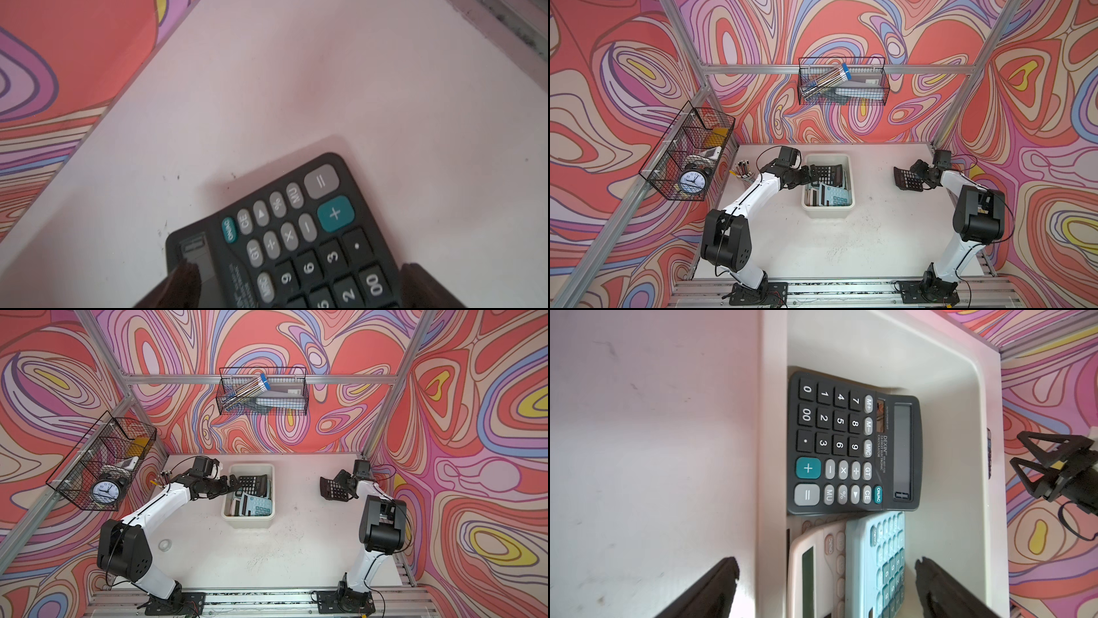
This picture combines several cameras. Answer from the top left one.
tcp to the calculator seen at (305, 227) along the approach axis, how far approx. 5.1 centimeters
